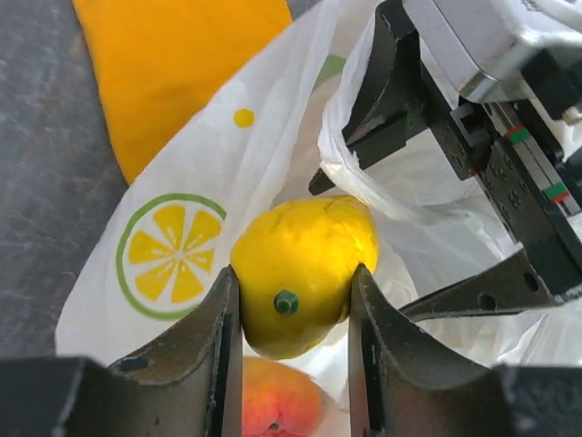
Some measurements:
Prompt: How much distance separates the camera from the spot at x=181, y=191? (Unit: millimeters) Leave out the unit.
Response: 235

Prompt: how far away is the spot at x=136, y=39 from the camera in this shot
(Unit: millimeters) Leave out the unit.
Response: 402

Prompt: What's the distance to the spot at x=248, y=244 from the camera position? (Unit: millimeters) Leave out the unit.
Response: 137

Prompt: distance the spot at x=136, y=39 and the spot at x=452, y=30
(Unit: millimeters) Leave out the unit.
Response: 349

